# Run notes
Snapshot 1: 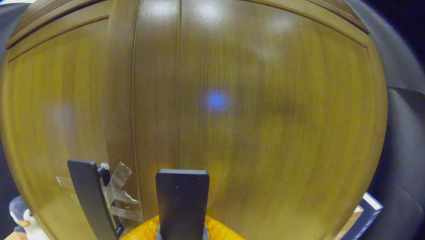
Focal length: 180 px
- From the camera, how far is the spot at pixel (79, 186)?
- ~4.0 inches.
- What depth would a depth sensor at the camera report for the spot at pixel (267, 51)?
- ~5.0 inches.
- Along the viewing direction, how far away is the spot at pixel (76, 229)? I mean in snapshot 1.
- ~5.9 inches.
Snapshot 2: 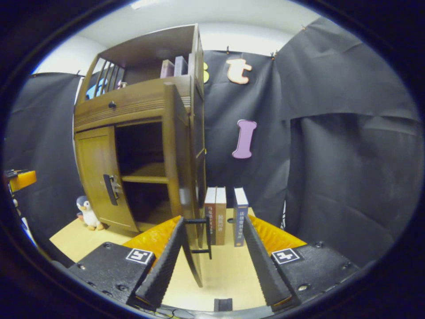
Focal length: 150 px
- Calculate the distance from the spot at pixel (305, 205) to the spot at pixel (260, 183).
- ~17.3 inches.
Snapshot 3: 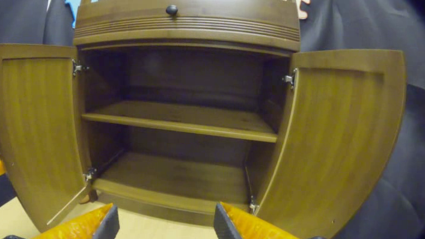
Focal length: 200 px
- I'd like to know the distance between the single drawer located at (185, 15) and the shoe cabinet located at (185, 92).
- ~17.3 inches.
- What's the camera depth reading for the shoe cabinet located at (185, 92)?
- ~30.9 inches.
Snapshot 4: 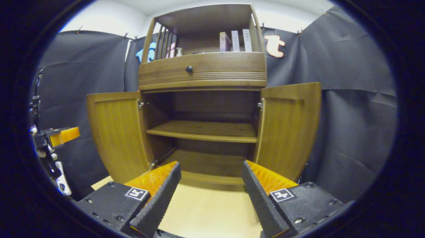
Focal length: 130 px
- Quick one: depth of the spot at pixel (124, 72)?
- ~37.3 inches.
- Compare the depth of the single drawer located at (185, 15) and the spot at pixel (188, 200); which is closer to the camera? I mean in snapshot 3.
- The single drawer located at (185, 15).
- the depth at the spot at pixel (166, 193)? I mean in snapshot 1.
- ~3.6 inches.
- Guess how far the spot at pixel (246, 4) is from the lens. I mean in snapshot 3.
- ~14.3 inches.
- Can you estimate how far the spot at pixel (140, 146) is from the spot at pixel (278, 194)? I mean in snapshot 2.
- ~42.7 inches.
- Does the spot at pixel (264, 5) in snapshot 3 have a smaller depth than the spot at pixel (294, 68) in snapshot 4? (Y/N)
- Y.
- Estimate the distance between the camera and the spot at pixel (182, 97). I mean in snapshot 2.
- ~15.0 inches.
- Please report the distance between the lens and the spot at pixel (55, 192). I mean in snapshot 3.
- ~13.9 inches.
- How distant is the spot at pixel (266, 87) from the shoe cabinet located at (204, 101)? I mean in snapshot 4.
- ~19.8 inches.
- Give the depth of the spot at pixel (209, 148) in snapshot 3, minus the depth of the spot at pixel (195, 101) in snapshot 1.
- 27.8 inches.
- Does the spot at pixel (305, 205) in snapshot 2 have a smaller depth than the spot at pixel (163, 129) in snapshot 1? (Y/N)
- N.
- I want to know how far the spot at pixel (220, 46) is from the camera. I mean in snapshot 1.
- ~4.9 inches.
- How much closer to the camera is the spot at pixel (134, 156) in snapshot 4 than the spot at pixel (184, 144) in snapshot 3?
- 12.6 inches.
